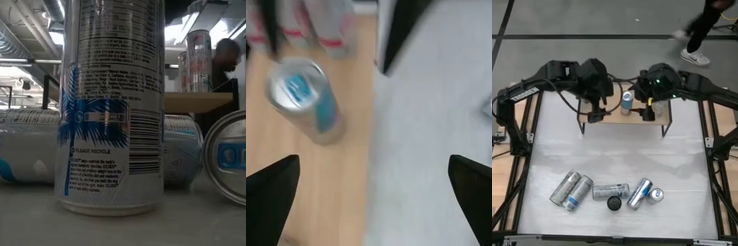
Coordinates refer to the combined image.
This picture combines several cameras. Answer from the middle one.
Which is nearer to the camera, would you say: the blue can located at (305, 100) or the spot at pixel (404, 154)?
blue can located at (305, 100)

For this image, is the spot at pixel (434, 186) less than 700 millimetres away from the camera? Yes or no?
Yes.

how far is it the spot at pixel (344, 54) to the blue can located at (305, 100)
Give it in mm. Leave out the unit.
167

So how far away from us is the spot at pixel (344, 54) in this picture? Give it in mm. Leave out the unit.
324

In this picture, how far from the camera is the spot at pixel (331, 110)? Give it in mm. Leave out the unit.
217

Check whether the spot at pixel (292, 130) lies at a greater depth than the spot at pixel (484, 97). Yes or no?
No.

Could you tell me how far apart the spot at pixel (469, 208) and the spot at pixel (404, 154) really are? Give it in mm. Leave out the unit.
350

